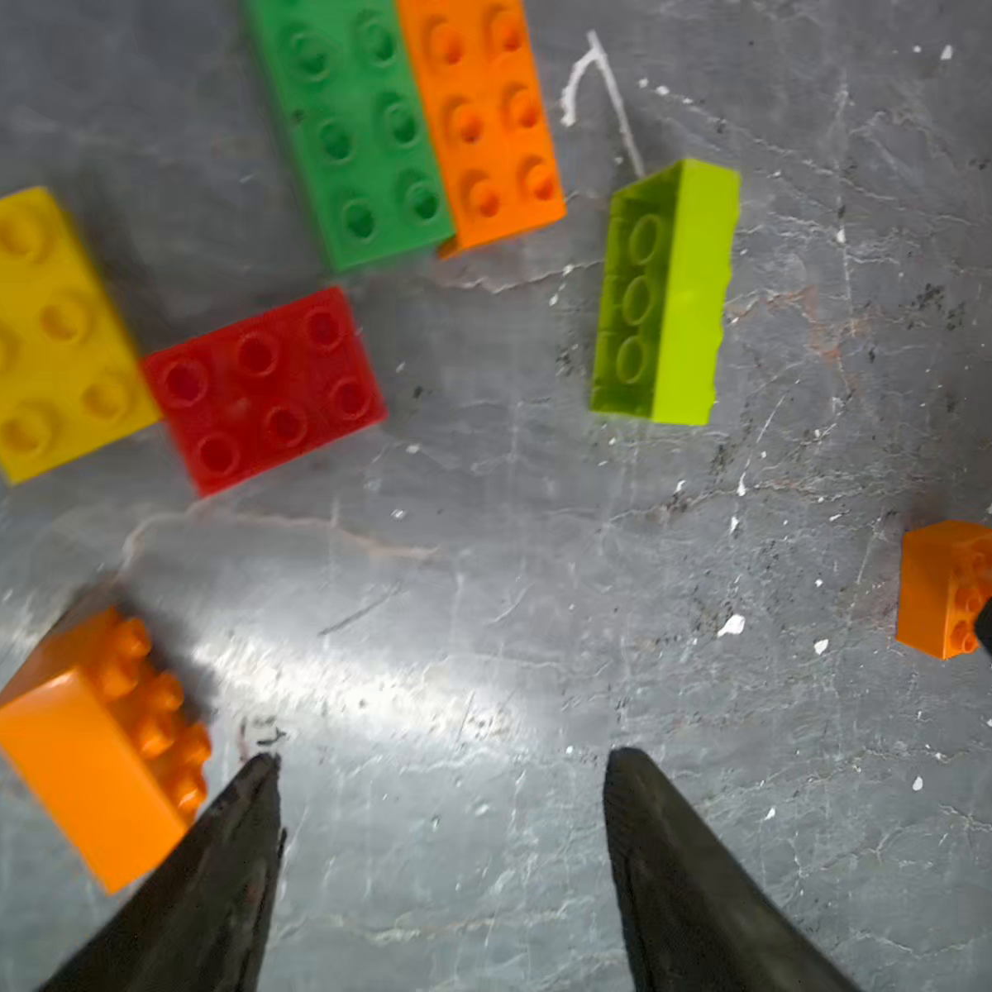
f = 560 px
[request] Seen from the camera, in which direction would pushing the orange brick @ x=82, y=721 sideways never bring it nearer to the lime brick @ x=677, y=212: right or left?
[reply] left
[request] To slide the lime brick @ x=677, y=212 away from the orange brick @ x=82, y=721, which way should I push it, left or right, from the camera's view?
[reply] right
[request] Which of the orange brick @ x=82, y=721 or the lime brick @ x=677, y=212 has the larger y coordinate if y increases downward in the image?
[reply] the orange brick
